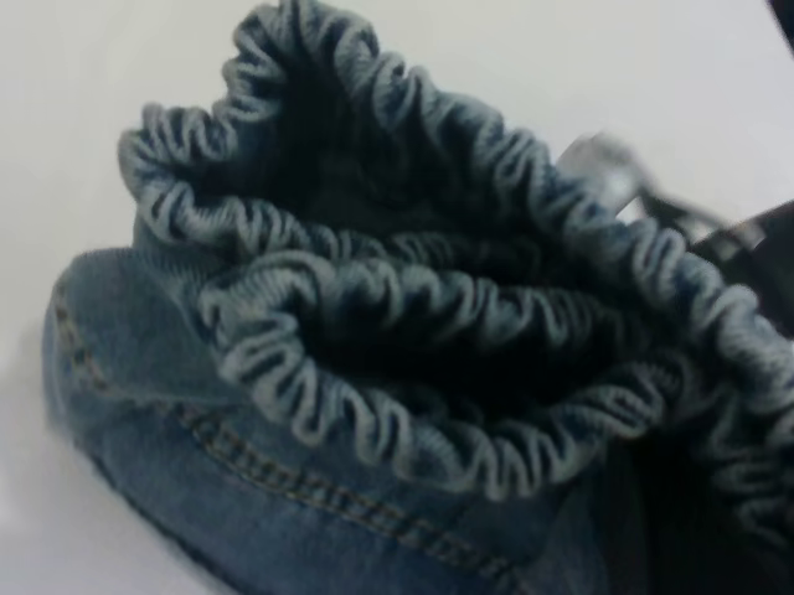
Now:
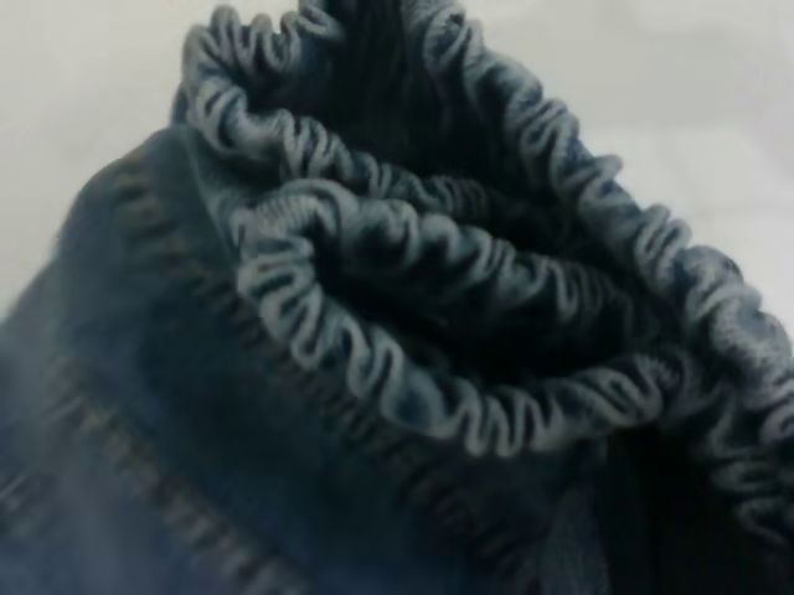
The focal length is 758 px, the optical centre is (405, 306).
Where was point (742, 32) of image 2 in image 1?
[768, 156]
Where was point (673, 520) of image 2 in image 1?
on the gripper
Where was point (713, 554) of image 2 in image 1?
on the gripper
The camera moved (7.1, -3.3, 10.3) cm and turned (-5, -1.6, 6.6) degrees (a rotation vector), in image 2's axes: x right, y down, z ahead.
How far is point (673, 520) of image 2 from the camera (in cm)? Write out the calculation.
Same point in image 1: it moves with the camera, so can't triangulate
Depth ≈ 9.6 cm
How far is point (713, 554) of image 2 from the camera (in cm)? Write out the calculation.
Same point in image 1: it moves with the camera, so can't triangulate
Depth ≈ 8.9 cm
